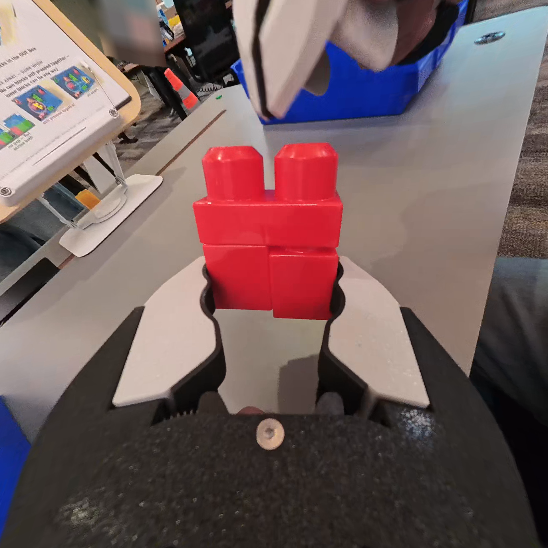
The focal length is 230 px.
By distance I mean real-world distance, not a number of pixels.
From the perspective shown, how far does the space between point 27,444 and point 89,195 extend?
0.500 metres

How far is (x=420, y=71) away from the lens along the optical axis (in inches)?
10.98

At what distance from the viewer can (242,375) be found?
0.194 metres

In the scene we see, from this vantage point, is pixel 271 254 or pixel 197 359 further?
pixel 271 254

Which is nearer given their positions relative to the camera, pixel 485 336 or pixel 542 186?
pixel 485 336

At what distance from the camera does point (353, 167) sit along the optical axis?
294mm

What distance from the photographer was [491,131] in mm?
247

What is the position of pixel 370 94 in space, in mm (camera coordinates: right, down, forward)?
(134, -248, 318)

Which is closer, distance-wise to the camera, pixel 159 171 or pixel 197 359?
pixel 197 359

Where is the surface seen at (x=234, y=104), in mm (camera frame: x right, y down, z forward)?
(-105, -452, 612)

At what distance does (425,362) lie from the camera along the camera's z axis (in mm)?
68

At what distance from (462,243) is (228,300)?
198 mm

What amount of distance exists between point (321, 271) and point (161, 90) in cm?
524.8

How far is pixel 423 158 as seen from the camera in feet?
0.856

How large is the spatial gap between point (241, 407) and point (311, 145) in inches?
7.20

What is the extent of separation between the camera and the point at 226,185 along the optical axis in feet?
0.309

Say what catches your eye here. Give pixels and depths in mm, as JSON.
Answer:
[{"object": "red block bridge", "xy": [268, 234], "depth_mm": 100}, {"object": "instruction board", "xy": [56, 98], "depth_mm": 346}, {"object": "grey table", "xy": [400, 192], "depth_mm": 244}]

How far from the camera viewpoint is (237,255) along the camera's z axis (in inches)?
4.18
